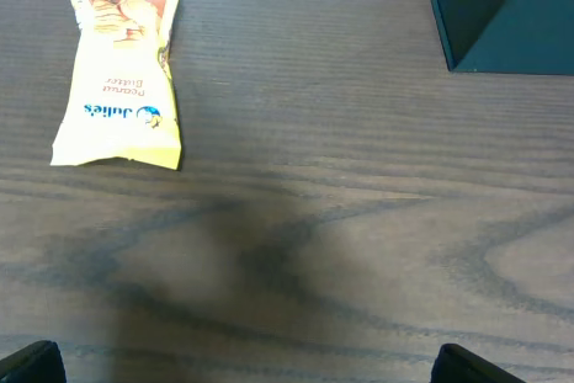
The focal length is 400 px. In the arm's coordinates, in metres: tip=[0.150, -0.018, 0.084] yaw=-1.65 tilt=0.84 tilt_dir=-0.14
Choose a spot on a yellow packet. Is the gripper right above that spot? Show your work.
Yellow packet: pixel (120, 123)
Where the gripper would land: (226, 372)
Offset right in the picture: about -0.059 m
Offset up in the picture: about 0.119 m
Picture right, in the arm's axes = (cos(yaw), sin(yaw)) = (cos(-1.65), sin(-1.65)) = (-0.079, -0.997)
Picture up, in the arm's axes = (-sin(yaw), cos(yaw)) = (0.997, -0.079)
Move = offset right * picture right + offset up * picture up = -0.059 * (-0.079, -0.997) + 0.119 * (0.997, -0.079) = (0.123, 0.049) m
Goal = tip + move = (0.150, -0.018) + (0.123, 0.049) = (0.273, 0.031) m
Length of the move = sqrt(0.123^2 + 0.049^2) = 0.132 m
Lined up (within 0.02 m)? 0.132 >= 0.02, so no
